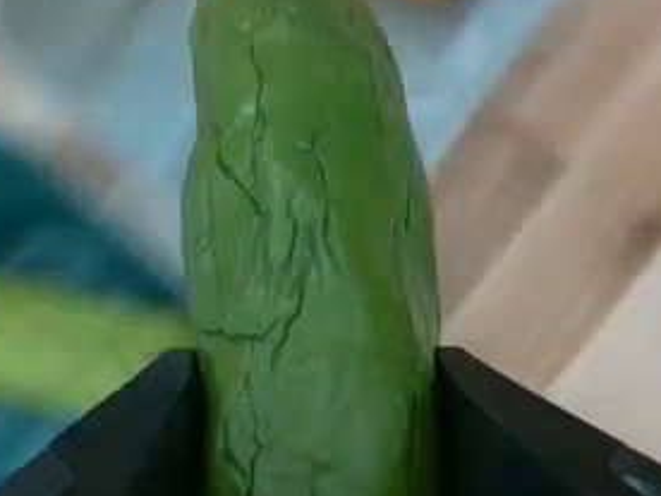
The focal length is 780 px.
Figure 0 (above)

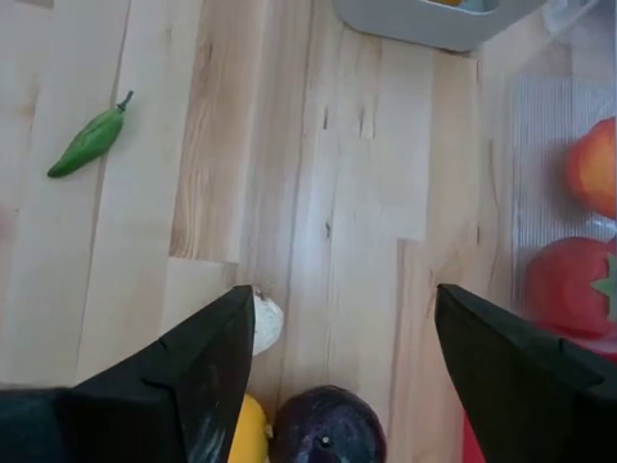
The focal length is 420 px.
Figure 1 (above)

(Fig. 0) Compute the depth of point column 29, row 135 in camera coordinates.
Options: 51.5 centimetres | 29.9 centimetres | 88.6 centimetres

29.9 centimetres

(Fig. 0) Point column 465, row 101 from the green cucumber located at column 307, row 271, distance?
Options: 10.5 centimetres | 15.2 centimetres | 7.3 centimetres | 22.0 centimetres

22.0 centimetres

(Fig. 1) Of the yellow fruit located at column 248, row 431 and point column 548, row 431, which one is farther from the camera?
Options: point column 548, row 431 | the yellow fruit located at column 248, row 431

the yellow fruit located at column 248, row 431

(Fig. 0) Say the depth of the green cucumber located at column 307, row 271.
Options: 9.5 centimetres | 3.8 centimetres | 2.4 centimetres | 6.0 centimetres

9.5 centimetres

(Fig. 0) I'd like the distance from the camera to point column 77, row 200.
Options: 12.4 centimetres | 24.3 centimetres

24.3 centimetres

